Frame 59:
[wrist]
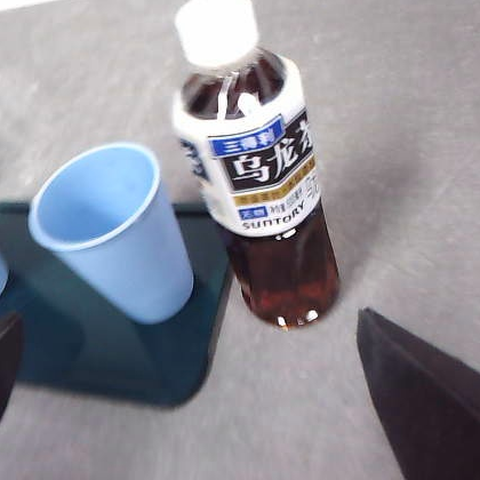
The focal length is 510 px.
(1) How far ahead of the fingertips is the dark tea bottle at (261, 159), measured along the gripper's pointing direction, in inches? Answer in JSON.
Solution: {"answer_in": 4.5}
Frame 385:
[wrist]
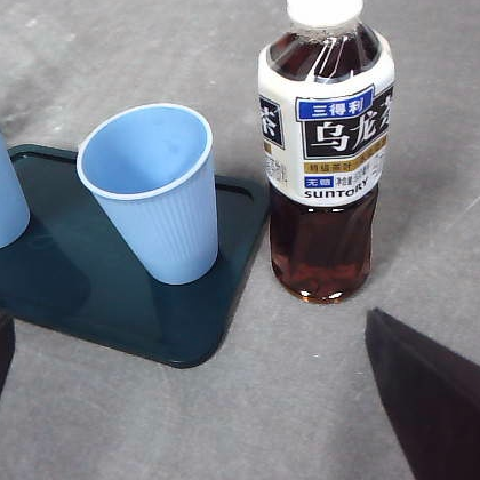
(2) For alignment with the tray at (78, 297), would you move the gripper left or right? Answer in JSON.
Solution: {"answer": "left"}
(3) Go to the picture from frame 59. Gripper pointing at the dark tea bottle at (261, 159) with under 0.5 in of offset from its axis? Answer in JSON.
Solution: {"answer": false}
